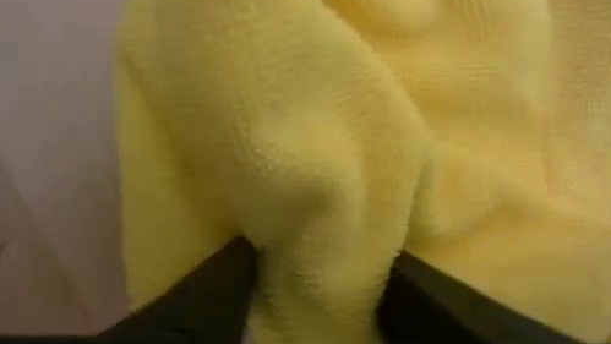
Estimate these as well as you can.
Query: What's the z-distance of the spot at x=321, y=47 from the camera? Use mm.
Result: 80
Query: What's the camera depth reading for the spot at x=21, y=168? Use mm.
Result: 75
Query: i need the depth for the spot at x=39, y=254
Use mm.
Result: 77
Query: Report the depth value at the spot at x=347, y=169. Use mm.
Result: 82
